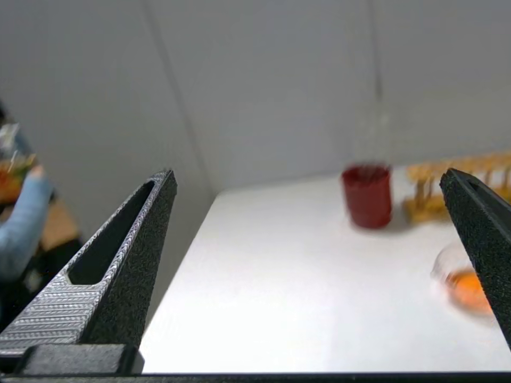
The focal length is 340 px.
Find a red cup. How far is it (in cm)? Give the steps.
Pixel: (368, 211)
Edge pixels: (365, 164), (368, 228)
Size in pixels = sqrt((368 - 365)^2 + (228 - 164)^2) = 64 px
Actual size: about 10.6 cm
Depth = focal length * actual size / size in pixels = 340 * 10.6 / 64 = 56.3 cm
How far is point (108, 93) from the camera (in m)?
0.740
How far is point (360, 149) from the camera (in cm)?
72.8
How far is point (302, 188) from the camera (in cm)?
73.7
